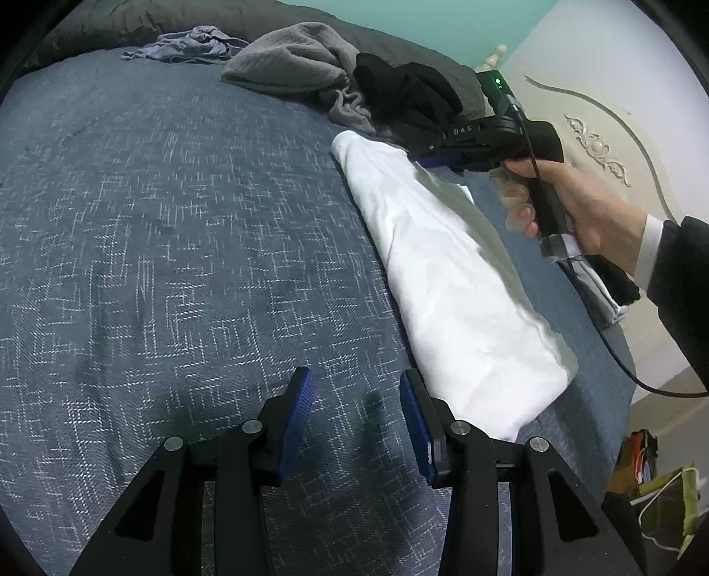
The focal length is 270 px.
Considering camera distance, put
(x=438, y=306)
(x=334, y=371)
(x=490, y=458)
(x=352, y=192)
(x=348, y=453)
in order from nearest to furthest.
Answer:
(x=490, y=458) < (x=348, y=453) < (x=334, y=371) < (x=438, y=306) < (x=352, y=192)

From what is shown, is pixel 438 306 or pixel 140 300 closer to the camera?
pixel 140 300

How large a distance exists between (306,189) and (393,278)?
0.105 m

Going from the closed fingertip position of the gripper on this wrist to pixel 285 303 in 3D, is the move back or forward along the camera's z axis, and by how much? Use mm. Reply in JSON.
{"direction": "forward", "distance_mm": 23}

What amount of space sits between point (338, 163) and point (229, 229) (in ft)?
0.544

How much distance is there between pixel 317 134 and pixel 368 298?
240mm

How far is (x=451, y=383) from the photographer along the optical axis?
0.542 ft

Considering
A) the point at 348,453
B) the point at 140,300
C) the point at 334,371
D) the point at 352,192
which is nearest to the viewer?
the point at 140,300

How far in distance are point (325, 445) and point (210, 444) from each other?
0.071 m

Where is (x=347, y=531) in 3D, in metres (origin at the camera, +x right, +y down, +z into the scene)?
(-0.003, 0.112, 0.100)

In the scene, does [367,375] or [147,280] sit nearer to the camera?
[147,280]

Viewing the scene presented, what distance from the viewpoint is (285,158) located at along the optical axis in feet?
0.750

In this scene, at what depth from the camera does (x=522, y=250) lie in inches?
17.75

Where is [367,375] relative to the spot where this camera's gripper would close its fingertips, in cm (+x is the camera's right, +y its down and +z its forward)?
(0.8, 0.9, 3.2)

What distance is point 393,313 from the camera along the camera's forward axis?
198mm

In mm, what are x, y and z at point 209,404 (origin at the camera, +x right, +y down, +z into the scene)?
(-66, 47, 107)

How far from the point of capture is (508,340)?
210mm

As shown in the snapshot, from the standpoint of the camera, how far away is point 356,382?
0.156 m

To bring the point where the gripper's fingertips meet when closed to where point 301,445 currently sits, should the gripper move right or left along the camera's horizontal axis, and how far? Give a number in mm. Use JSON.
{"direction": "left", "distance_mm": 25}

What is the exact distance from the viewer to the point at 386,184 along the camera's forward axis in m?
0.248

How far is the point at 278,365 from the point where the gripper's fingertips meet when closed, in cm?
3.8

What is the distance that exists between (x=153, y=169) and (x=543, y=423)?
0.421 meters

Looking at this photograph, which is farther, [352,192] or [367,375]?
[352,192]

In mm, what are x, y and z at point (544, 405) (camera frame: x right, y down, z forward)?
(169, 91, 188)

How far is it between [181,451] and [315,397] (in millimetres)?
85

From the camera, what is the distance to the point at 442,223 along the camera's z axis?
275mm

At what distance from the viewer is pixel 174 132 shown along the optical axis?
0.582 feet
